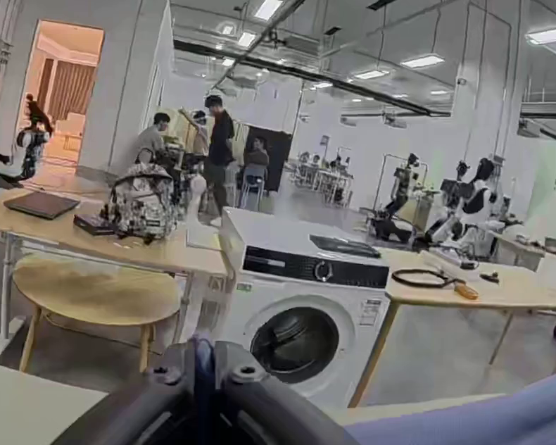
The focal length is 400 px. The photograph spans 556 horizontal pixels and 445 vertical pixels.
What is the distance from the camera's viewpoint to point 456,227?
14.829ft

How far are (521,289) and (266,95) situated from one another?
260.34 inches

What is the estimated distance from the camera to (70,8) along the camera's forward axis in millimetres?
4924

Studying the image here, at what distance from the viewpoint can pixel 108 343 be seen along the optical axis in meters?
1.899

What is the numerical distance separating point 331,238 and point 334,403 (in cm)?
70.9

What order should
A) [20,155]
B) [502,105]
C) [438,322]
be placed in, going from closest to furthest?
1. [20,155]
2. [438,322]
3. [502,105]

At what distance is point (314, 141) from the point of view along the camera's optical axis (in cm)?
820.7

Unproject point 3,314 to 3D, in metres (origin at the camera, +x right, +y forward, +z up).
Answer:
(-1.171, 1.450, -0.445)

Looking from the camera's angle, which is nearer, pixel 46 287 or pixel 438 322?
pixel 46 287

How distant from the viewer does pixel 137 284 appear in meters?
1.757

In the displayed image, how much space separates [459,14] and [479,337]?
247.95 inches

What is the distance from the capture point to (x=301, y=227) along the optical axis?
1.827 metres

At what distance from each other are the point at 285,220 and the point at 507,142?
6.237 meters

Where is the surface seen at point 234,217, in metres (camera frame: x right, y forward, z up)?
(-0.188, 1.718, 0.022)

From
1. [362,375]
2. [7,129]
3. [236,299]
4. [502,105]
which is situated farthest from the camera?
[502,105]

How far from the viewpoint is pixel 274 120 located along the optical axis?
25.979ft

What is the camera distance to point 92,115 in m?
5.440

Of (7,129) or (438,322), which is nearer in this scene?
(438,322)

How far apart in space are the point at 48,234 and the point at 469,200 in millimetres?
4298

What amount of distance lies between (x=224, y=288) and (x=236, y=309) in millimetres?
91

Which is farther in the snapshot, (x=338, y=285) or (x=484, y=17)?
(x=484, y=17)

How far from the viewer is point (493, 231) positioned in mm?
4266

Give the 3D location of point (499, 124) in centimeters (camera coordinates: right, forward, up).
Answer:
(394.5, 632.3, 154.7)
